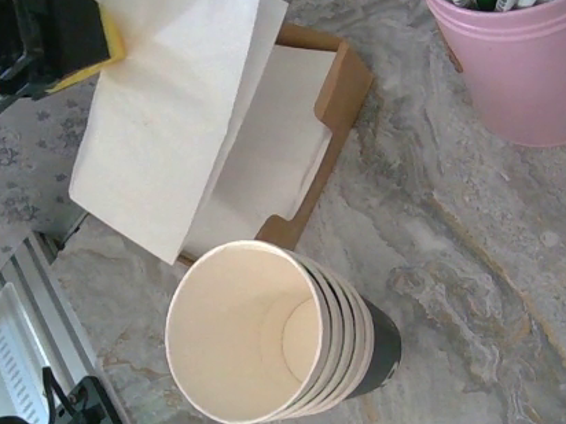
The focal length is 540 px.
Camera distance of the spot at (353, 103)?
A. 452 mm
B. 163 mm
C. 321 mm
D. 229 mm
A. 452 mm
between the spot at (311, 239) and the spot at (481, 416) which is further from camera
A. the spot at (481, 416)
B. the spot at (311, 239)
B. the spot at (311, 239)
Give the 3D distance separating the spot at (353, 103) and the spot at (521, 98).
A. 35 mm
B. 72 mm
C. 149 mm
C. 149 mm
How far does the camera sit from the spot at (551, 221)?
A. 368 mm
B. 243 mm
A. 368 mm
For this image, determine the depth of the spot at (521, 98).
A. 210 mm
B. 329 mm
B. 329 mm
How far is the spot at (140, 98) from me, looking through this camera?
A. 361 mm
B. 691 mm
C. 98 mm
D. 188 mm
A. 361 mm
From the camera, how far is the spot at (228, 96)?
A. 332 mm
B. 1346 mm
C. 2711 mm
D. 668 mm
A. 332 mm
